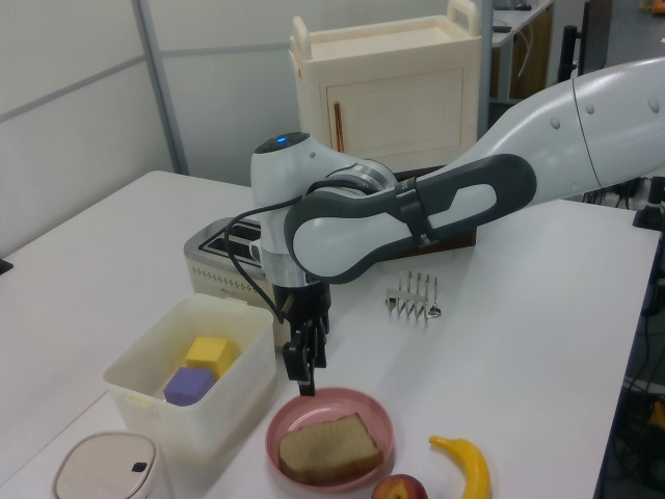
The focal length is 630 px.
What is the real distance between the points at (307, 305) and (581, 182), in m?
0.36
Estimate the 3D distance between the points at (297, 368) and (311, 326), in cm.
5.9
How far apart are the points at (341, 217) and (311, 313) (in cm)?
21.8
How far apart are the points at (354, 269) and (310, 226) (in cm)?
6.4
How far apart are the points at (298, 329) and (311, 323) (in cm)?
2.9
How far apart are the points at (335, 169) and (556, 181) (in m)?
0.25
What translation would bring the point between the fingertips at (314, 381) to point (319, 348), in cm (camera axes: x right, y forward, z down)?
0.7, 0.7, -4.5
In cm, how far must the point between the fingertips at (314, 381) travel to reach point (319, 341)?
5.6
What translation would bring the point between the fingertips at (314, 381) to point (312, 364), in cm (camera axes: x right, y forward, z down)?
-0.1, -5.5, -3.4
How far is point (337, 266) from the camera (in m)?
0.64
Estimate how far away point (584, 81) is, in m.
0.58
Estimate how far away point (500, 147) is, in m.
0.59
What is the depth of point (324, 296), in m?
0.81
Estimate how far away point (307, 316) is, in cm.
80.9
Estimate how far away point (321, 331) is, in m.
0.88
